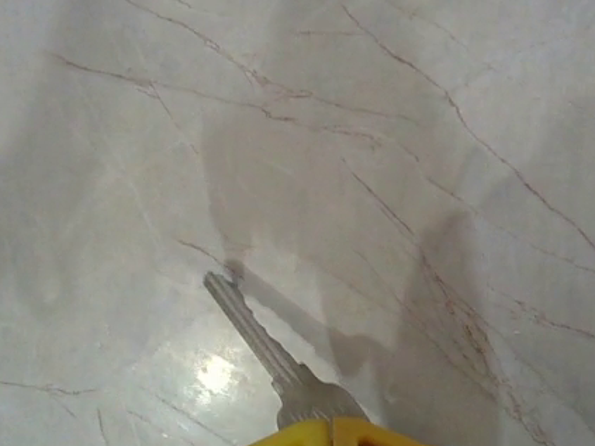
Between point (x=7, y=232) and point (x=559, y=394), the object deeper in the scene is point (x=7, y=232).
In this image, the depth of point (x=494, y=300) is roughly 11.0 centimeters.
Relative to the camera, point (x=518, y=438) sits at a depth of 11.0 centimeters.
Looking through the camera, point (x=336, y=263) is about 11.8 centimeters away.
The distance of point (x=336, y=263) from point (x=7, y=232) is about 8.4 centimeters.
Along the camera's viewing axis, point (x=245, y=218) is 12.3 centimeters out.
